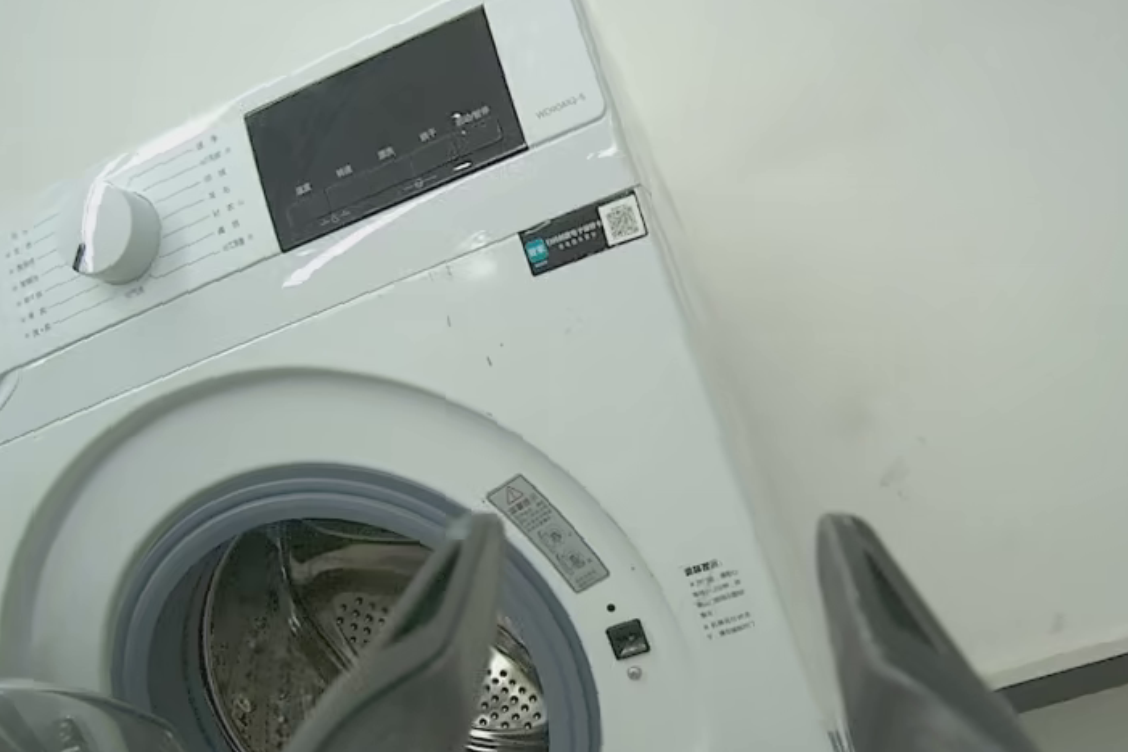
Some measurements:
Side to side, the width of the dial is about 1.6 inches.
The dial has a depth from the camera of 17.3 inches.
